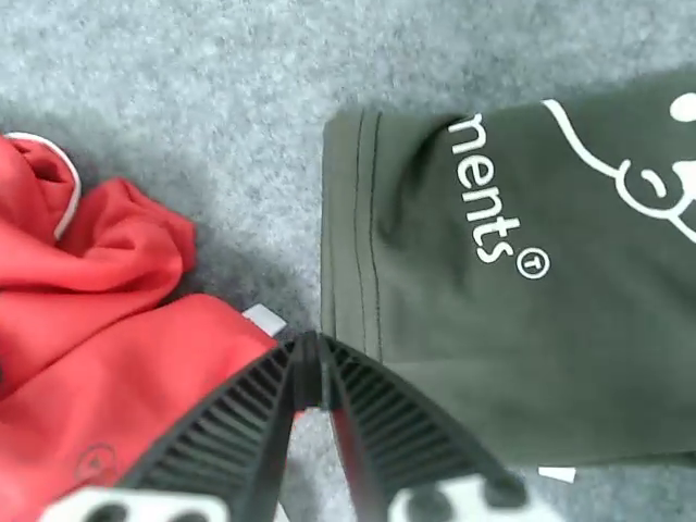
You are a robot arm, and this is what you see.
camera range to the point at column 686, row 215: 0.187 meters
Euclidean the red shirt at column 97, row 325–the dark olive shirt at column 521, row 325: 0.158 meters
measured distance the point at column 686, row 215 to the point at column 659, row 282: 0.027 meters
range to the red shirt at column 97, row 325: 0.163 meters
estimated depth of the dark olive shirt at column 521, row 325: 0.200 meters
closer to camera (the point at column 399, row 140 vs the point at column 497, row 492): the point at column 497, row 492
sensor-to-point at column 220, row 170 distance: 0.214 meters
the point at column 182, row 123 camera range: 0.214 meters
